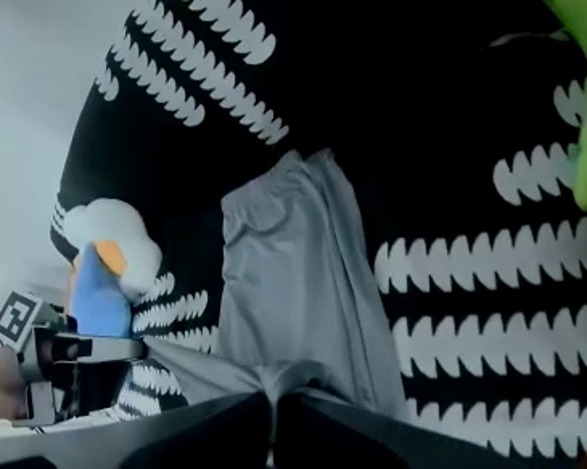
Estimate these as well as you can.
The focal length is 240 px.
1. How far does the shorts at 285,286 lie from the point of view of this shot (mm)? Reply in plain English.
The depth is 273mm.
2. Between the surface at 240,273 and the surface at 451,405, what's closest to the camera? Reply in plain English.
It's the surface at 451,405.
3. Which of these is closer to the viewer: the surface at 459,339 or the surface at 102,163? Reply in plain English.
Pretty sure it's the surface at 459,339.
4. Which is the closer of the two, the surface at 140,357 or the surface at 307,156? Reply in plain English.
It's the surface at 140,357.
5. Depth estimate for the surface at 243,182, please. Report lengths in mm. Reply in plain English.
It's 433mm away.
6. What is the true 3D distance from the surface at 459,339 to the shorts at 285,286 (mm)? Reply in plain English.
Around 182mm.
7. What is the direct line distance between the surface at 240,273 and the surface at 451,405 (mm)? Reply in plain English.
Best guess: 283mm.
